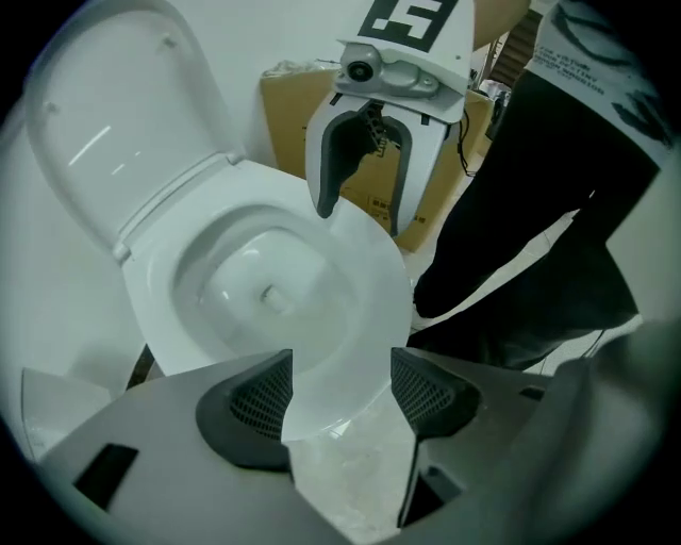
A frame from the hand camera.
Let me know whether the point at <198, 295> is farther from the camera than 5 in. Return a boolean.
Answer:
true
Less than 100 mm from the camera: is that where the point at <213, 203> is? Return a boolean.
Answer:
false
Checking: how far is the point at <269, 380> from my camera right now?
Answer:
6 cm, roughly.
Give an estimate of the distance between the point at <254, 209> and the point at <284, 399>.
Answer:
Estimated: 36 cm.
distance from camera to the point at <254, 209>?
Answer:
Close to 32 cm.
